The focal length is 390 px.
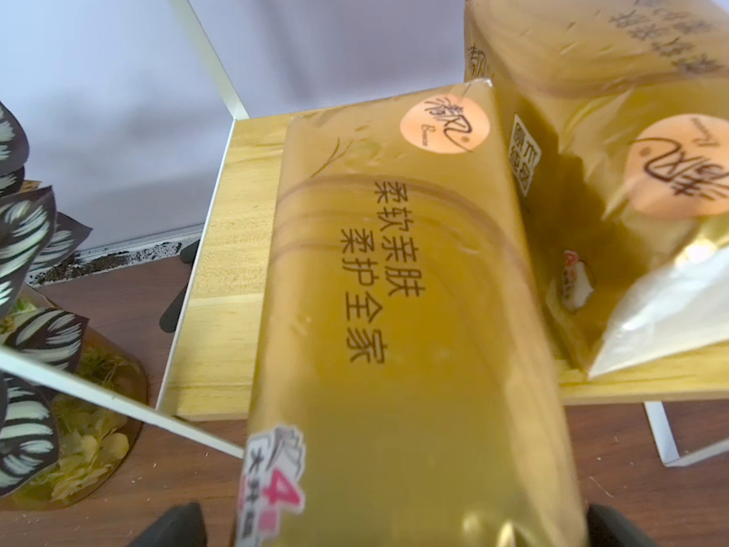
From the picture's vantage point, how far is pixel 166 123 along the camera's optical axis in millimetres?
396

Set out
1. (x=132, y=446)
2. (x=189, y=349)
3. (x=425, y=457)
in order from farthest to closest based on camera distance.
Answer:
1. (x=132, y=446)
2. (x=189, y=349)
3. (x=425, y=457)

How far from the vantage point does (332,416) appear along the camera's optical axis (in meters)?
0.081

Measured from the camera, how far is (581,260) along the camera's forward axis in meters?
0.122

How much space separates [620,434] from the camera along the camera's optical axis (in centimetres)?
28.0

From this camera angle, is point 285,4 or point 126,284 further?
point 126,284

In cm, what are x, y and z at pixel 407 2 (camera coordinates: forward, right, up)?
(32.9, 3.6, 20.6)

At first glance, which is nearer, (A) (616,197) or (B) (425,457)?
(B) (425,457)

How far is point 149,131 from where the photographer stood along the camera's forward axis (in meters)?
0.402

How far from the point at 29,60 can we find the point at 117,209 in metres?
0.161

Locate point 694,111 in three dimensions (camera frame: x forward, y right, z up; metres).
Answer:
(0.104, 0.089, 0.041)

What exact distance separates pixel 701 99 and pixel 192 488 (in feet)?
1.253

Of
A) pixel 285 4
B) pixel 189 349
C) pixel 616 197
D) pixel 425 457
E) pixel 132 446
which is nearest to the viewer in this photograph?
pixel 425 457

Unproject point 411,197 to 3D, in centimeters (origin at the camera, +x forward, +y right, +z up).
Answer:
(11.0, 1.3, 1.9)

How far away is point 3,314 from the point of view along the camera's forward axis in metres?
0.180

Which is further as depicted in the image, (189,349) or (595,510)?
(189,349)

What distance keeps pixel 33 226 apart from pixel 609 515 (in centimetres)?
24.5

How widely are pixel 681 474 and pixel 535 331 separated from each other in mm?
279

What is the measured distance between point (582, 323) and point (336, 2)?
30.8 cm

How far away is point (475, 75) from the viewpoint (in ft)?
0.566

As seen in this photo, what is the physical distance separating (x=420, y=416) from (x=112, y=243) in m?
0.537

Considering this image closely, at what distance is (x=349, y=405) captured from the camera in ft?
0.269

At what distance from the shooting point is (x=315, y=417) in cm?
8.1
